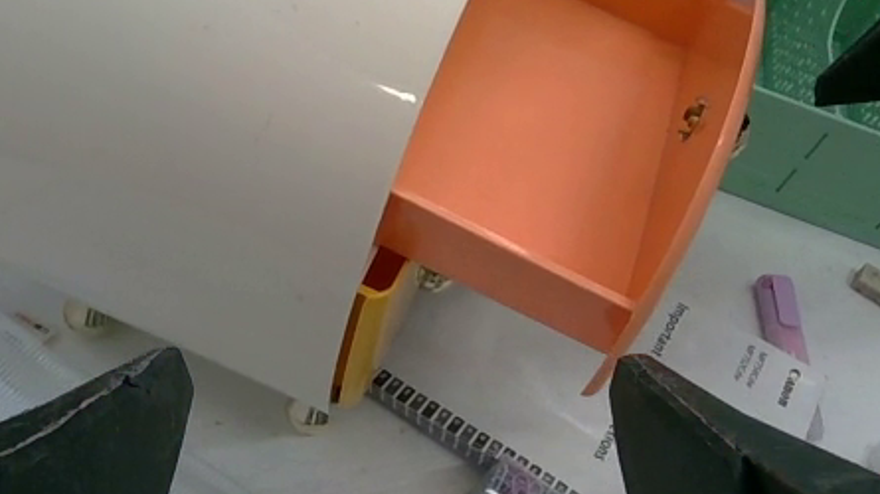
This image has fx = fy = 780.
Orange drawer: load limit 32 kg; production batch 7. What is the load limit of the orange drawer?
The load limit of the orange drawer is 32 kg.
What's the forward offset of the drawer box seen at (x=182, y=78) from the fingertips along the tool axis, in centimeters? Return JSON.
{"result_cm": 10.8}
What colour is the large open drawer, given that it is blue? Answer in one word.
Orange
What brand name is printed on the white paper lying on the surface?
The paper has the word Canon printed on it.
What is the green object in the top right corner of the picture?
It is a green plastic basket or bin with small holes in it.
